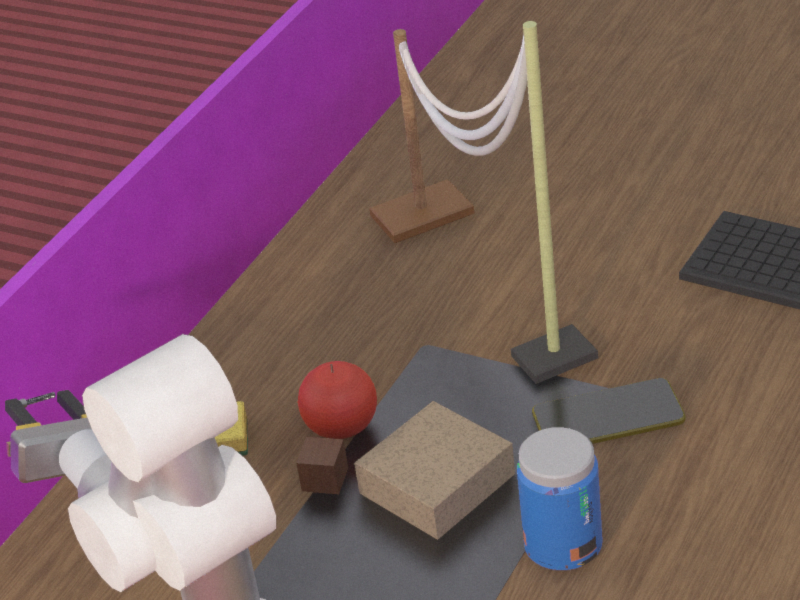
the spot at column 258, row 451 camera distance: 6.3 ft
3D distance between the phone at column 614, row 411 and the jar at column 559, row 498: 0.8 ft
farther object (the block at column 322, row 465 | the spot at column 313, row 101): the spot at column 313, row 101
